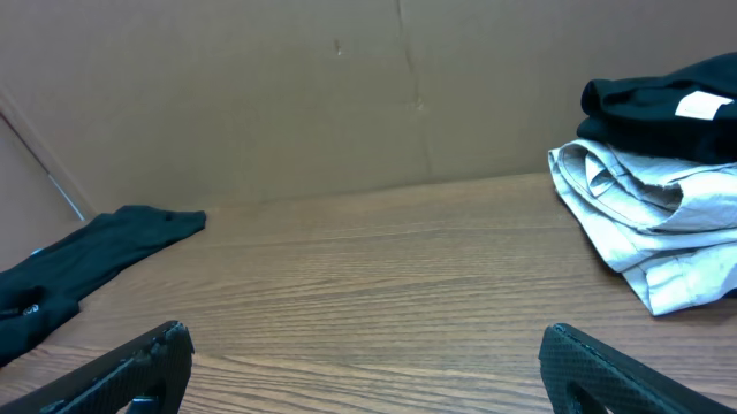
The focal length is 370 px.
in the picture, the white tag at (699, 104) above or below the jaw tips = above
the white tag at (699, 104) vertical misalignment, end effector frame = up 0.022 metres
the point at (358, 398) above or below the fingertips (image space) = below
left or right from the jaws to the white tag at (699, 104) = right
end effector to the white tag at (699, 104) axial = 0.234 metres
